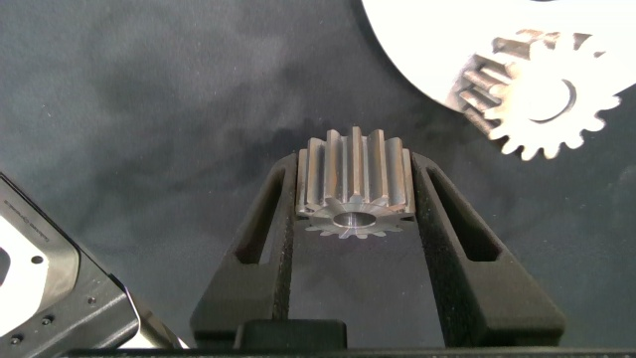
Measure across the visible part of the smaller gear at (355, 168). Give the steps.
True size ≈ 4.0 cm
Edges: (355, 127), (355, 235)
Size in pixels = 235 − 127 = 108 px
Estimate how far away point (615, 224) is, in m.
0.164
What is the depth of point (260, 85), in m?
0.140
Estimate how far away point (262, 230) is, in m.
0.089
